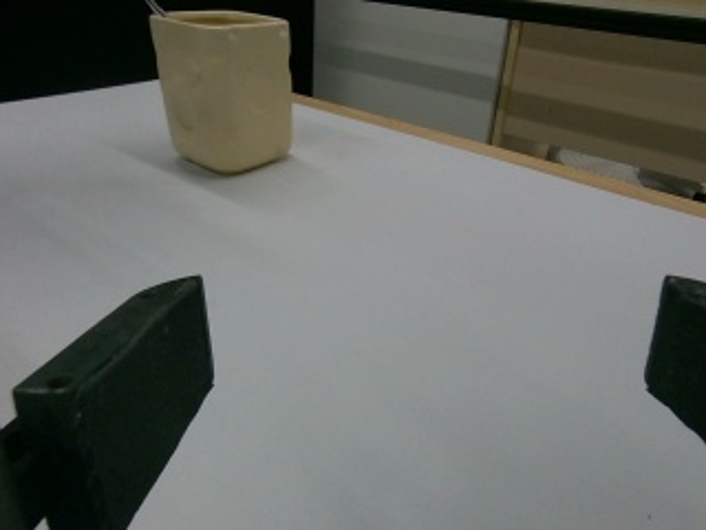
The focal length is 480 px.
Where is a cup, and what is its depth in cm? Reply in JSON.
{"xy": [221, 49], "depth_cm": 32.7}
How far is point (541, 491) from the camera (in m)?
0.166
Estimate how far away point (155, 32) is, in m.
0.345
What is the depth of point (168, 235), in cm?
29.8
